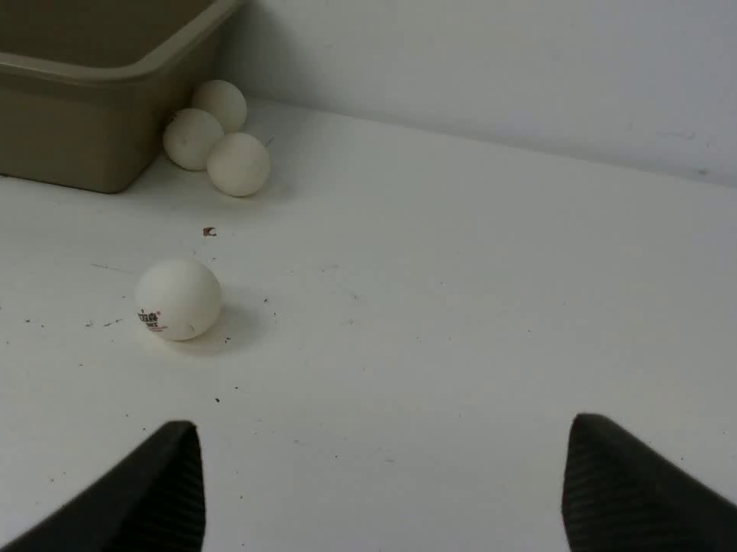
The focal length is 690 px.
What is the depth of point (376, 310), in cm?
38.8
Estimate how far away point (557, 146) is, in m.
0.58
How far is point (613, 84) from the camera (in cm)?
54.5
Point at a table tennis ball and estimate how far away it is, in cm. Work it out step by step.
Pixel: (180, 292)
Edge pixels: (136, 299), (220, 299)
Size in pixels = 220 − 136 = 84 px
Real size ≈ 3.9 cm
Distance from the camera = focal length × real size / size in pixels = 690 × 3.9 / 84 = 32.0 cm
